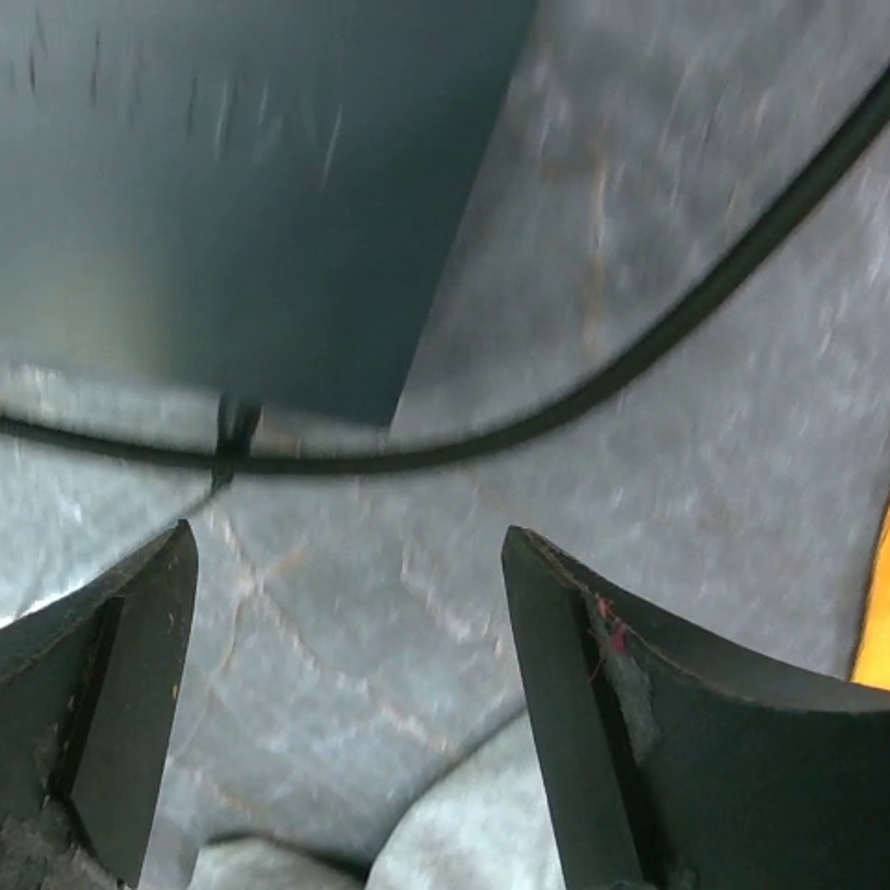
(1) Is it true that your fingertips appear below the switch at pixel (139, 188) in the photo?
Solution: yes
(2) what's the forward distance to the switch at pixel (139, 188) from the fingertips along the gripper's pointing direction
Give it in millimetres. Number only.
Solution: 37
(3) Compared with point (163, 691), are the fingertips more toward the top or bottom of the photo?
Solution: top
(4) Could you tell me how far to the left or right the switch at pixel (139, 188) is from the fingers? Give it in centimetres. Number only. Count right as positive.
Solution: -3.6
